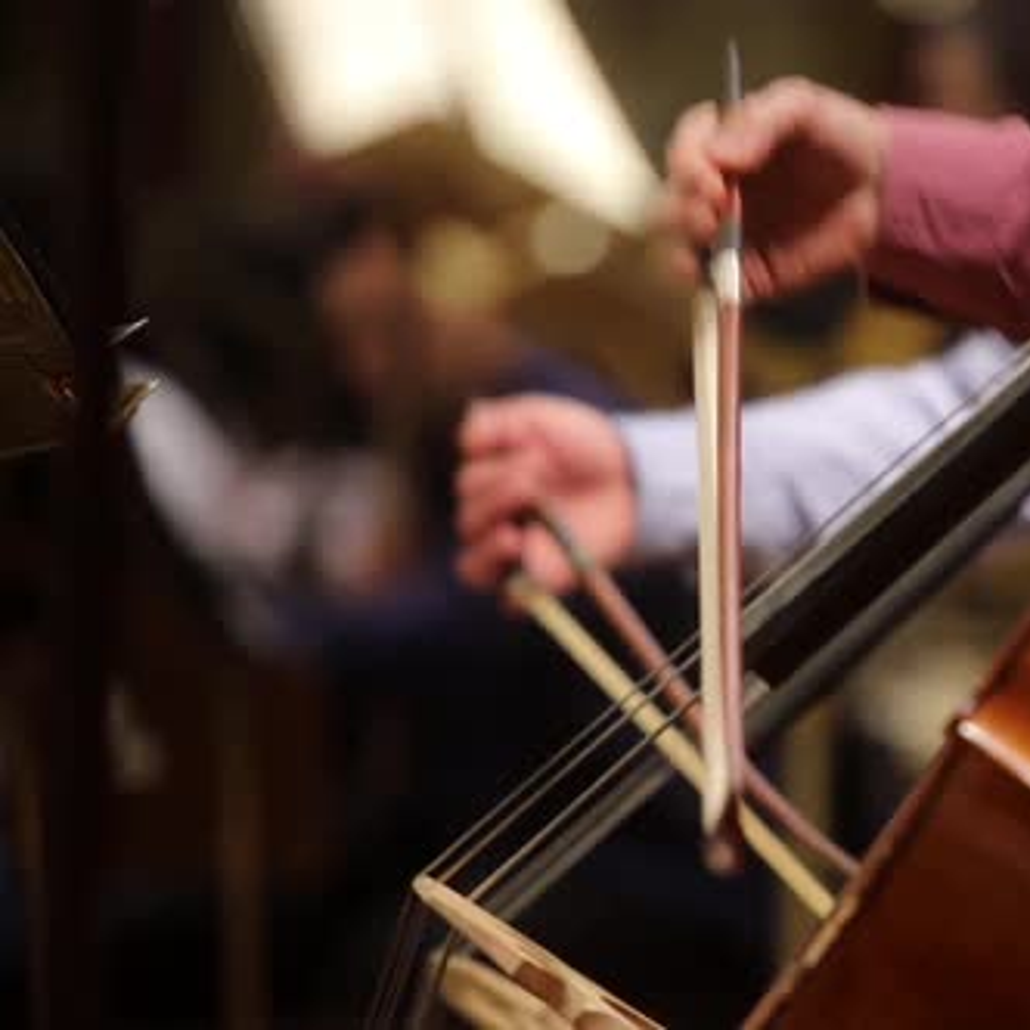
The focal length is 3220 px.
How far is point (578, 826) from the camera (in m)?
1.558
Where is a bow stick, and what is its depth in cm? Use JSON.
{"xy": [718, 522], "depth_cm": 137.7}
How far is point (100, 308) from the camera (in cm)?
123.0
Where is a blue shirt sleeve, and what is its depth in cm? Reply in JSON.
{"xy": [851, 451], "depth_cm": 191.2}
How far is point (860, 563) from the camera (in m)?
1.438
